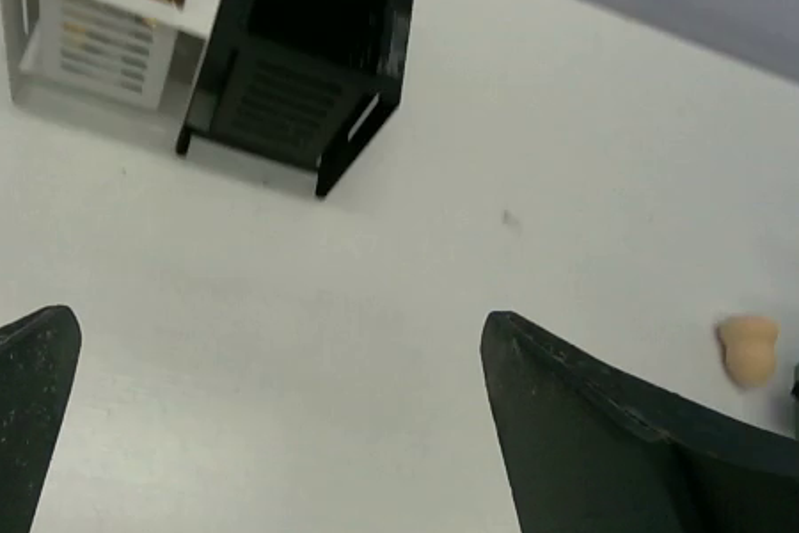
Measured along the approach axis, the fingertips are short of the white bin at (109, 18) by 23 cm.
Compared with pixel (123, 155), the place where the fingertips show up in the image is lower.
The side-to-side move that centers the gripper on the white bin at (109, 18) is 10 cm to the left.
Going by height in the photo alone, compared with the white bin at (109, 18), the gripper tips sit lower.
